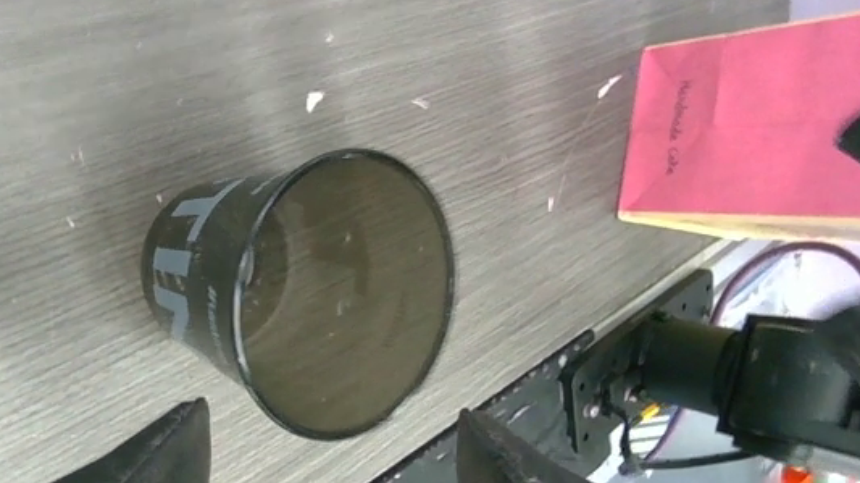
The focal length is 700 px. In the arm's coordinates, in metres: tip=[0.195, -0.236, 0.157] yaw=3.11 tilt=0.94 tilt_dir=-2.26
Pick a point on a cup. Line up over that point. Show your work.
Cup: at (297, 259)
Going straight down, the gripper lands at: (90, 332)
Offset right in the image: about 0.073 m
Offset up in the image: about 0.024 m
Image right, in the arm's axes = (cos(yaw), sin(yaw)) = (cos(3.11), sin(3.11)) = (-1.000, 0.032)
Image up, in the arm's axes = (-sin(yaw), cos(yaw)) = (-0.032, -1.000)
Move = offset right * image right + offset up * image up = 0.073 * (-1.000, 0.032) + 0.024 * (-0.032, -1.000) = (-0.074, -0.022) m
New position = tip + move = (0.195, -0.236) + (-0.074, -0.022) = (0.121, -0.258) m
Distance to move = sqrt((-0.074)^2 + (-0.022)^2) = 0.077 m
Lined up to begin with (within 0.02 m)? 0.077 >= 0.02, so no
